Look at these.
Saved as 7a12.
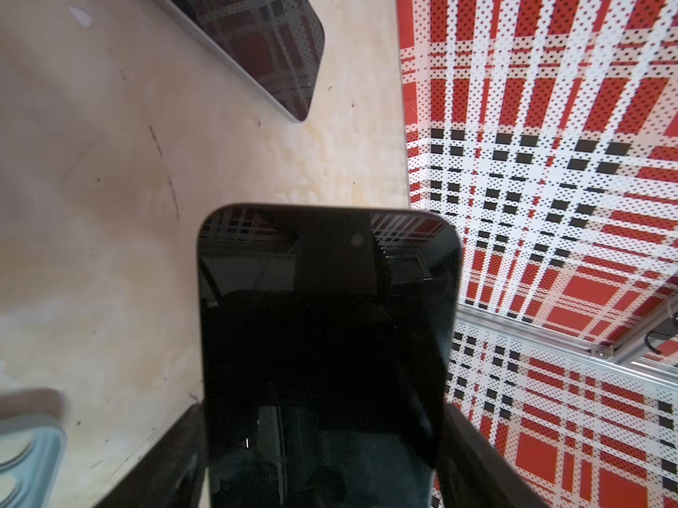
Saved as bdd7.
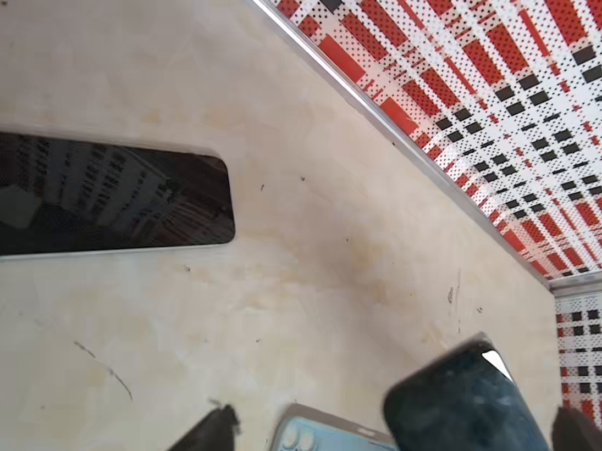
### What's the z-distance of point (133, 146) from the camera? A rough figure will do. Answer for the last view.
12 in

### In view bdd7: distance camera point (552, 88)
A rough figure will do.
16 in

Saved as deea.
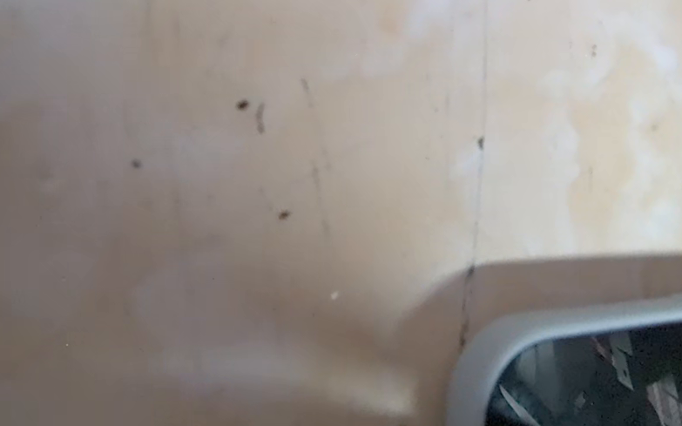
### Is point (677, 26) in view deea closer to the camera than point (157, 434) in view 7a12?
yes

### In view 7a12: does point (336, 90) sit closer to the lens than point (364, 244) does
no

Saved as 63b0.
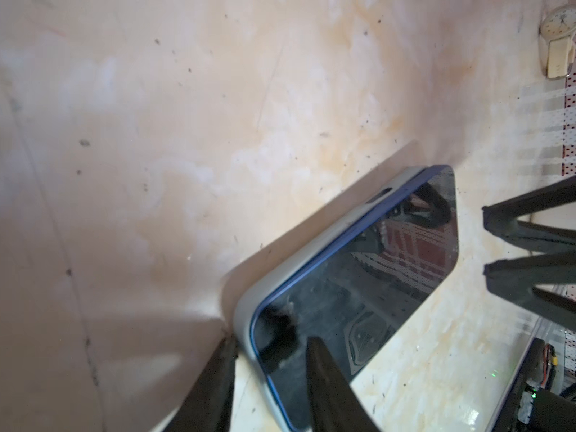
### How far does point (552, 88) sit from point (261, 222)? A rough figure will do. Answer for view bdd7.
15 in

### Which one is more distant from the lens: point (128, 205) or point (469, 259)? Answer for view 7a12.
point (469, 259)

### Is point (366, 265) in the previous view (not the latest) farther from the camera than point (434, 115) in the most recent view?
no

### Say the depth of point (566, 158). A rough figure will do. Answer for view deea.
4 in

